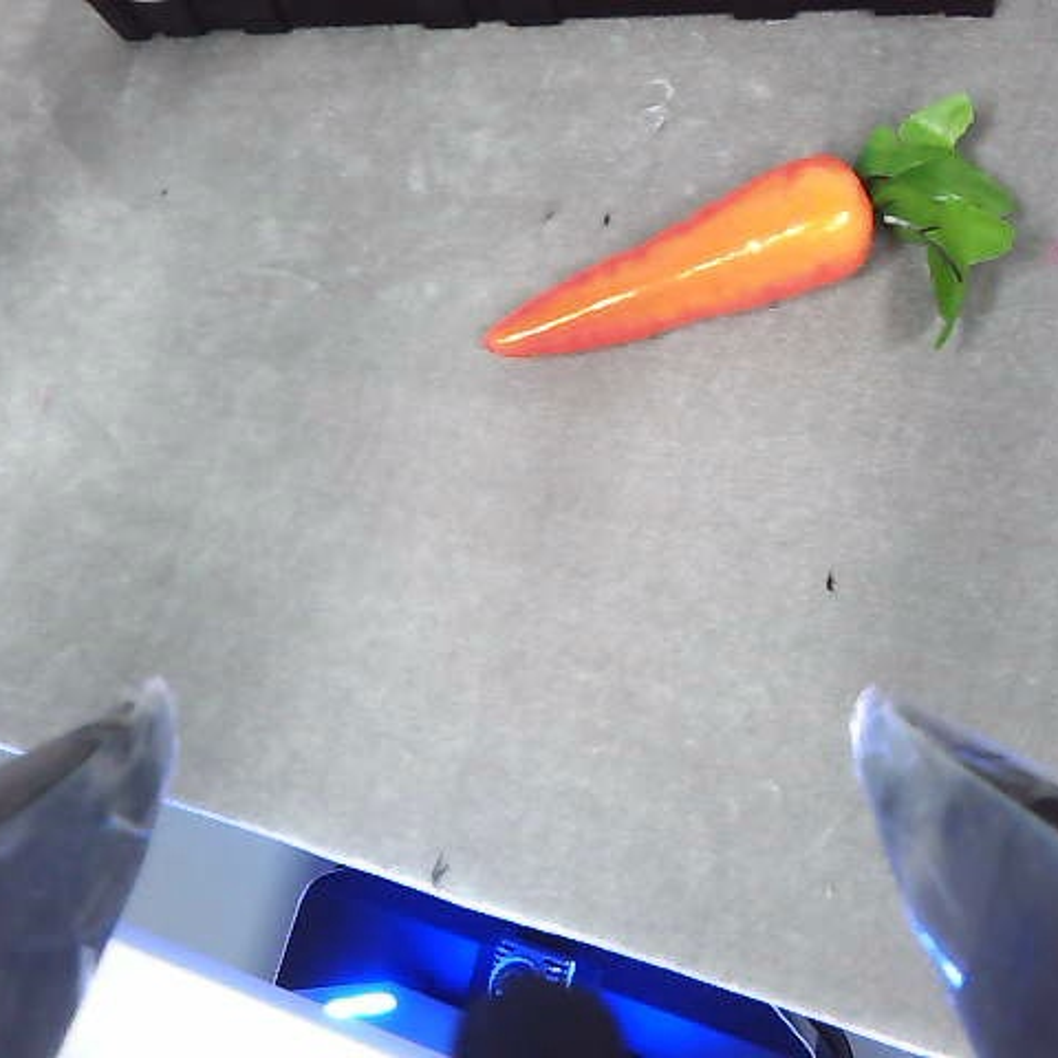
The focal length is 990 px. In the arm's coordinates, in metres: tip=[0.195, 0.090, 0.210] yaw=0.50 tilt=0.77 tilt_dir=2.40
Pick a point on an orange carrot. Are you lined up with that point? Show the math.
Orange carrot: pixel (693, 261)
Where the gripper would land if lowered vertically: (702, 817)
Gap right in the picture ≈ 0.010 m
Gap up in the picture ≈ 0.179 m
Picture right, in the arm's axes = (cos(yaw), sin(yaw)) = (cos(0.50), sin(0.50)) = (0.878, 0.479)
Picture up, in the arm's axes = (-sin(yaw), cos(yaw)) = (-0.479, 0.878)
Move = gap right · picture right + gap up · picture up = 0.010 · (0.878, 0.479) + 0.179 · (-0.479, 0.878) = (-0.077, 0.162) m
Target = tip + move = (0.195, 0.090) + (-0.077, 0.162) = (0.118, 0.252) m
Length of the move = √((-0.077)² + 0.162²) = 0.179 m
Lined up (within 0.02 m)? 0.179 ≥ 0.02, so no
